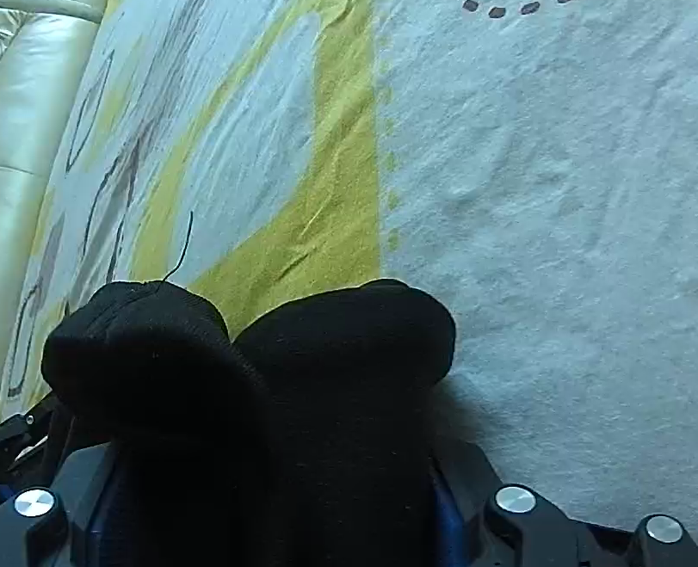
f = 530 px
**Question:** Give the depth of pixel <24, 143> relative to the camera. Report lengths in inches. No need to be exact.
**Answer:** About 45 in.

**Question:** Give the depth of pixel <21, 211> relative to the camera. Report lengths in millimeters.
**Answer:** Roughly 1081 mm.

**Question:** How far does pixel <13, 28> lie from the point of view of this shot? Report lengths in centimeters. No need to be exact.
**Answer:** Approximately 122 cm.

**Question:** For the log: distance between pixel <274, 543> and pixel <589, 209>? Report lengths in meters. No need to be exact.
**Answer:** Around 0.09 m.

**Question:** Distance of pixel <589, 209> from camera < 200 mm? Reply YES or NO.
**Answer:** YES

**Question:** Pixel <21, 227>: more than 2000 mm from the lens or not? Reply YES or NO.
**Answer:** NO

